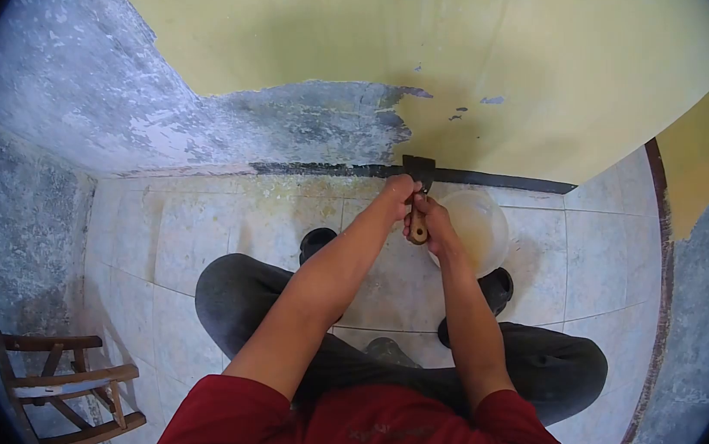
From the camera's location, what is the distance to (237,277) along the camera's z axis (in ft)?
1.03

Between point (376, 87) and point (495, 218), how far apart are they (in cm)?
40.1

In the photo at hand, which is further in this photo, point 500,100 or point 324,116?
point 324,116

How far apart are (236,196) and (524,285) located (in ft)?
3.29

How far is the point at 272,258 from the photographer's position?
79.5 centimetres

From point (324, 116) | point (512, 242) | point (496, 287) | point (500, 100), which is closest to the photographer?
point (500, 100)

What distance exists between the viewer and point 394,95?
41.8 cm

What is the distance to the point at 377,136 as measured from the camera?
0.57m

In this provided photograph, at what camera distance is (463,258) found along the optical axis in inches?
16.53

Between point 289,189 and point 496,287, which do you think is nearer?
point 496,287

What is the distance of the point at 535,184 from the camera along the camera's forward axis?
71.2 centimetres

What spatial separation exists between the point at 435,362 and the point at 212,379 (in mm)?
687

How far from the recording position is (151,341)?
0.79 meters

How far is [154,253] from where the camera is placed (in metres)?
0.86

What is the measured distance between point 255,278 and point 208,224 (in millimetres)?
657

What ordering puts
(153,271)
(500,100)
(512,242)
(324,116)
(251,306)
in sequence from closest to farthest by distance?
(251,306) < (500,100) < (324,116) < (512,242) < (153,271)

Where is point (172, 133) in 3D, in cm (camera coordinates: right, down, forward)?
(-49.4, -23.2, 56.3)

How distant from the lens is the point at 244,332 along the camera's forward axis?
0.954ft

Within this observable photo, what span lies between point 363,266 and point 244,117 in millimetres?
403

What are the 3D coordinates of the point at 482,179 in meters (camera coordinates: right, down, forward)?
(0.379, -0.123, 0.713)

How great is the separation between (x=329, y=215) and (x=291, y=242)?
0.474 feet

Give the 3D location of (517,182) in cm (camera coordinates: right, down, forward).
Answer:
(51.3, -12.0, 71.3)

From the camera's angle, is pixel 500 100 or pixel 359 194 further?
pixel 359 194
